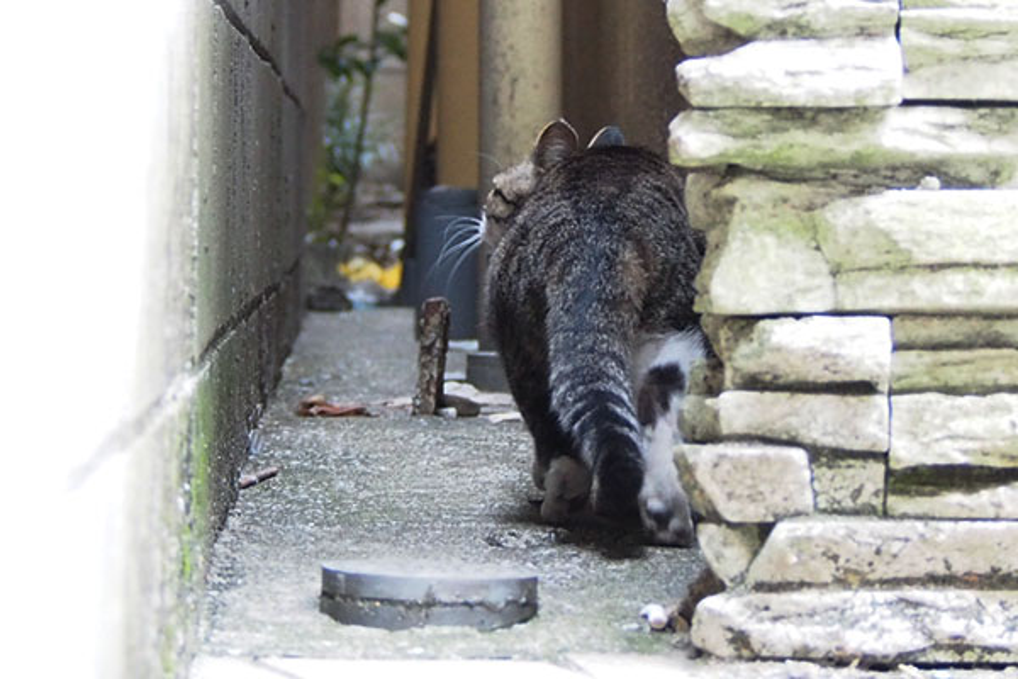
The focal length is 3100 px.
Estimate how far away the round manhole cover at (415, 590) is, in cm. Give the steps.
Opposite edges: (319, 594), (538, 594)
Physical size ≈ 38.4 cm
Size in pixels = 538 − 319 = 219 px
Distance from the camera = focal length × physical size / size in pixels = 3100 × 38.4 / 219 = 543.6 cm
